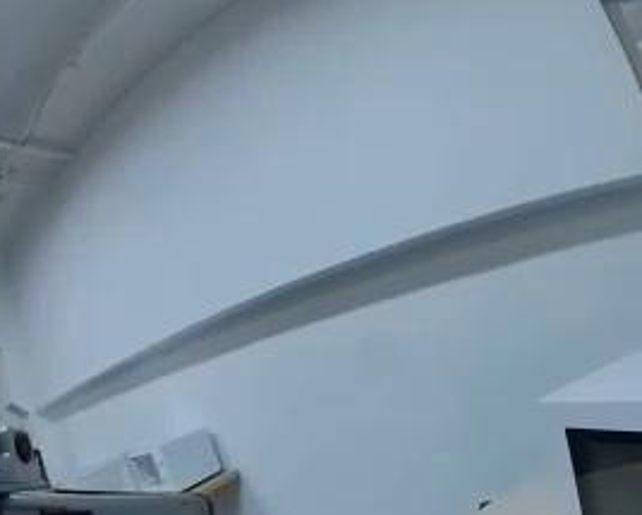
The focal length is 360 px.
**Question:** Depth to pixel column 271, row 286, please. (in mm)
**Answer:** roughly 1550 mm

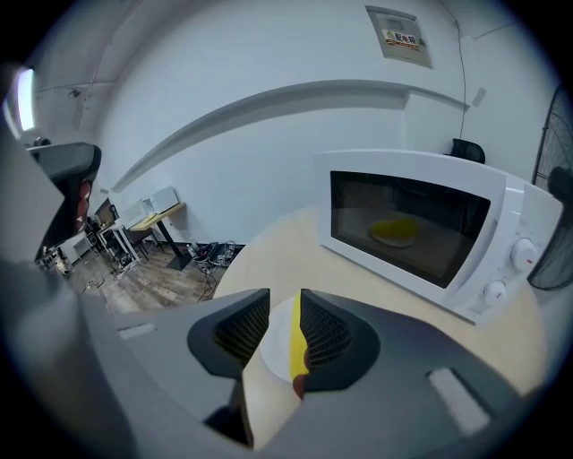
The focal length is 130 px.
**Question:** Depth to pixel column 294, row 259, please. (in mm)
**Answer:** roughly 361 mm

